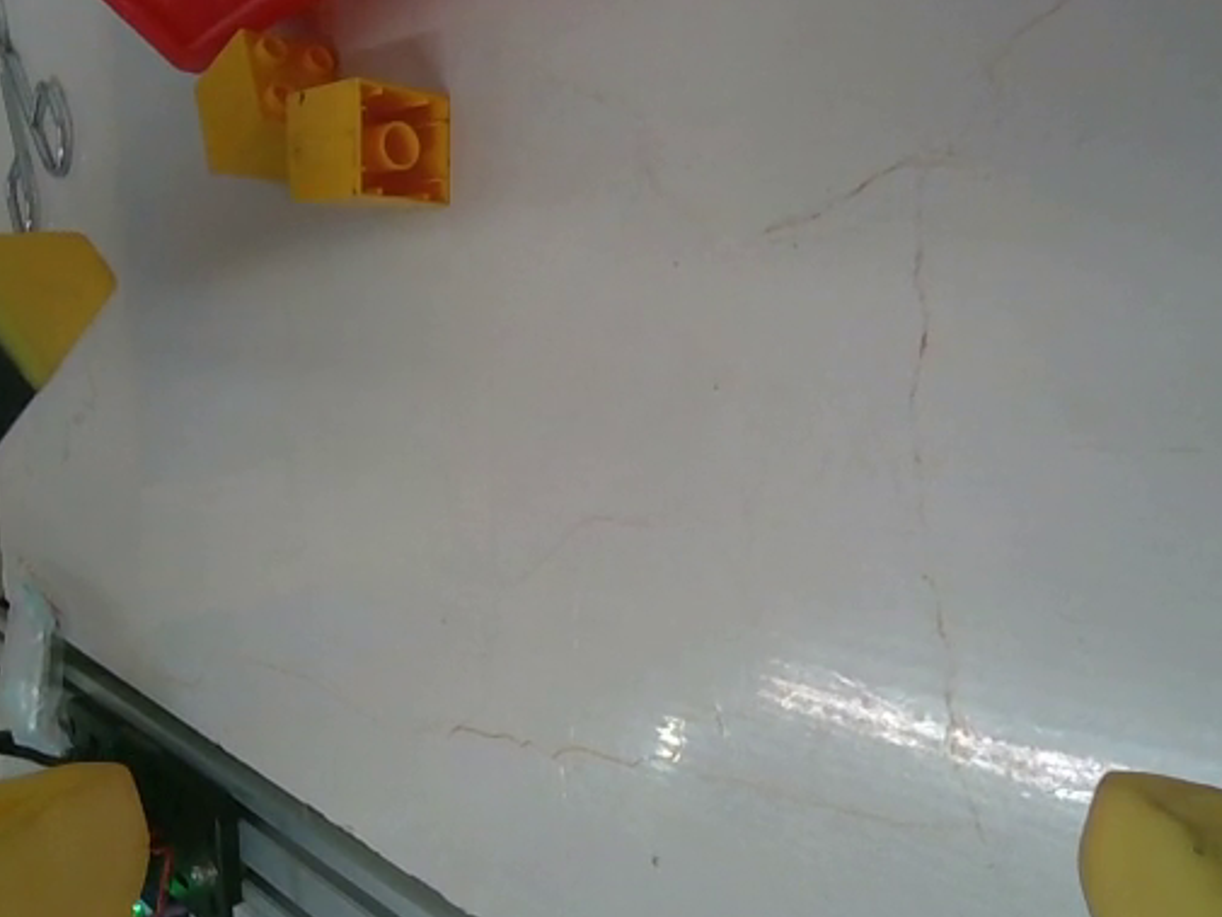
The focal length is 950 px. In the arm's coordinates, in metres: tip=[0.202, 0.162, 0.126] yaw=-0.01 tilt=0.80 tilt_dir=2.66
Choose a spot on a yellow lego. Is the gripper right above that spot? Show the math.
Yellow lego: pixel (248, 85)
Going straight down, the gripper lands at: (1031, 595)
Offset right in the picture ≈ -0.232 m
Offset up in the picture ≈ 0.126 m
Picture right, in the arm's axes = (cos(yaw), sin(yaw)) = (cos(-0.01), sin(-0.01)) = (1.000, -0.010)
Picture up, in the arm's axes = (-sin(yaw), cos(yaw)) = (0.010, 1.000)
Move = offset right * picture right + offset up * picture up = -0.232 * (1.000, -0.010) + 0.126 * (0.010, 1.000) = (-0.231, 0.128) m
Target = tip + move = (0.202, 0.162) + (-0.231, 0.128) = (-0.029, 0.290) m
Length of the move = sqrt((-0.231)^2 + 0.128^2) = 0.264 m
Lined up (within 0.02 m)? 0.264 >= 0.02, so no
